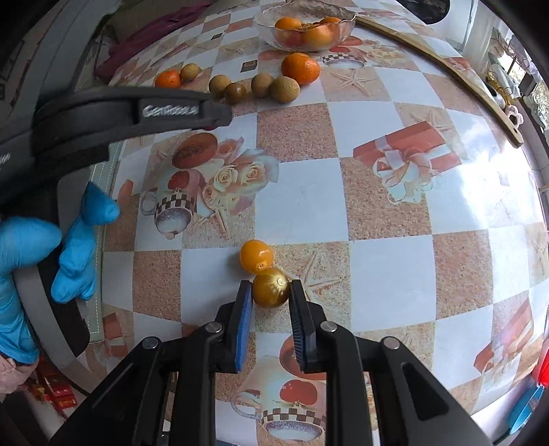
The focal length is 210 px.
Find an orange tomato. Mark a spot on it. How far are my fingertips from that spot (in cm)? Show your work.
Where the fingertips would meet: pixel (271, 292), depth ~ 12.9 cm
Orange tomato: pixel (256, 256), depth ~ 13.3 cm
Forward = object depth - fingertip depth = 13.3 - 12.9 = 0.4 cm
Right of the fingertips ~ -0.9 cm
Down from the fingertips ~ -2.2 cm
Total distance = sqrt(forward**2 + right**2 + down**2) = sqrt(0.4**2 + (-0.9)**2 + (-2.2)**2) = 2.4 cm
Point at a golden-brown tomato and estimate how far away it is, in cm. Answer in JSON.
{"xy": [270, 287], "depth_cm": 12.0}
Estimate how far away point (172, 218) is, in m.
0.18
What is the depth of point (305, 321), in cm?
7.7
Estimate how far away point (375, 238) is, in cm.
13.1
